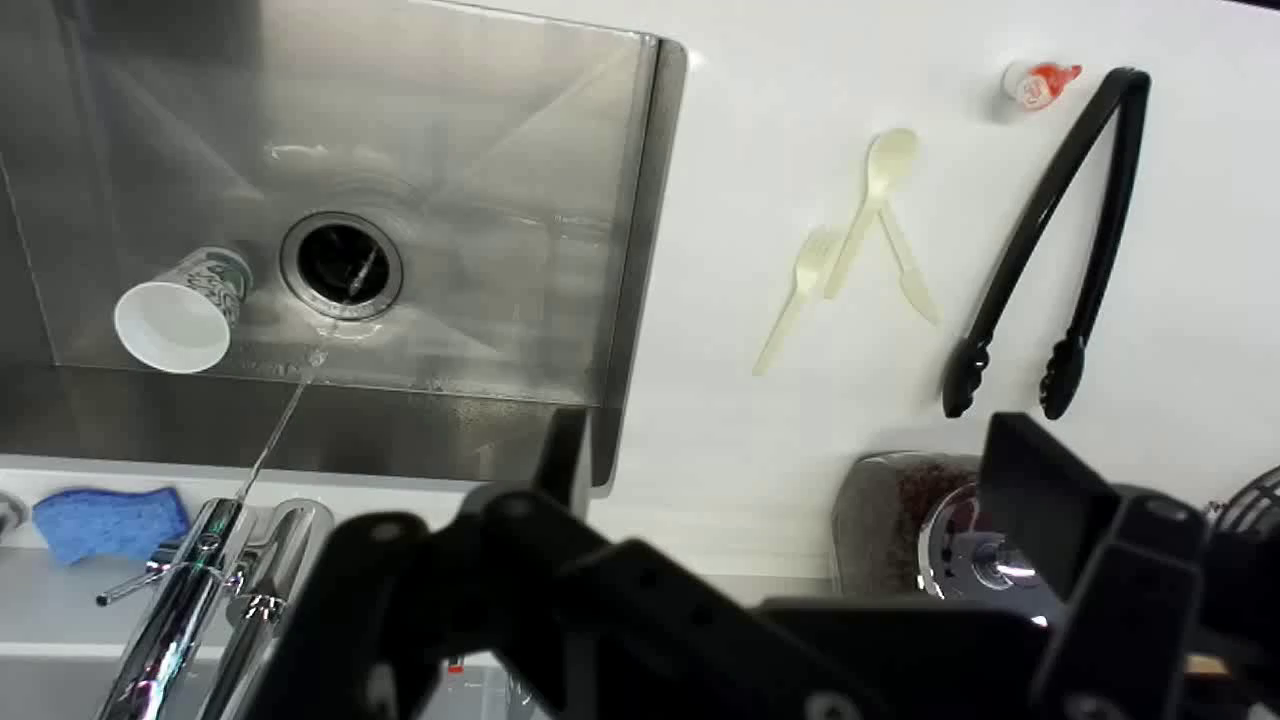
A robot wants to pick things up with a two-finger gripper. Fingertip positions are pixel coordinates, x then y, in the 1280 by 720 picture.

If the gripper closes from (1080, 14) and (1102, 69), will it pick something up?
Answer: No

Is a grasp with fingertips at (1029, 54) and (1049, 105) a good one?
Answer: Yes

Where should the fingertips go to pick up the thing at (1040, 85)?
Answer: [[1014, 51], [1048, 118]]

